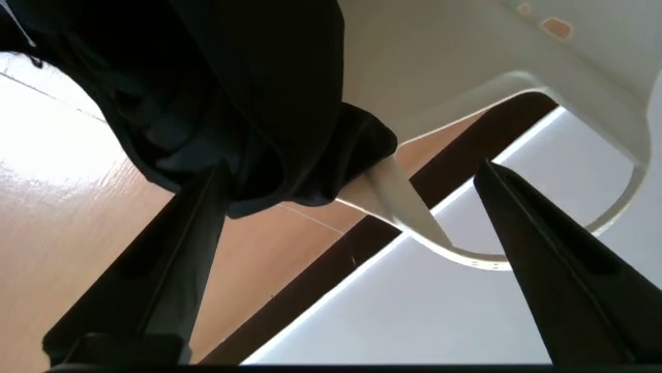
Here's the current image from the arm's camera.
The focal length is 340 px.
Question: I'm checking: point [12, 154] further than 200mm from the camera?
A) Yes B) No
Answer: A)

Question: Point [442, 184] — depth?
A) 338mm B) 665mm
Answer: B)

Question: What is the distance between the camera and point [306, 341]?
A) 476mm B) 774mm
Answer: B)

